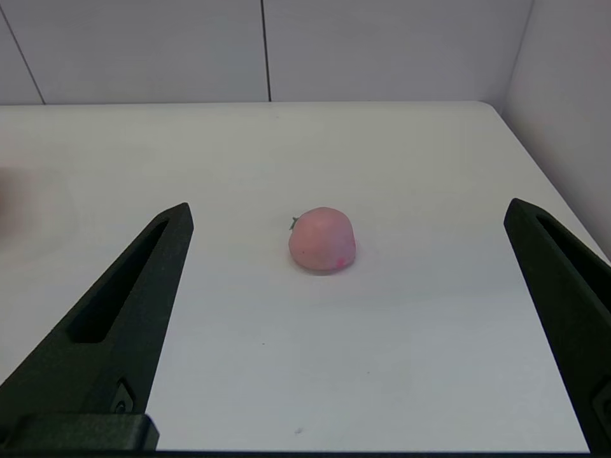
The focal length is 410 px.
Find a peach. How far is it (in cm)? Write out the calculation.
Pixel: (322, 239)
Endpoints: (289, 239), (354, 239)
Apparent span = 354 - 289 = 65 px
Physical span: about 5.7 cm
Distance = focal length * physical span / apparent span = 410 * 5.7 / 65 = 36.0 cm
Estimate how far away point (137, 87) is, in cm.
66.9
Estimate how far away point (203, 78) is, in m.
0.658
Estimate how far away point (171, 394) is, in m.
0.276
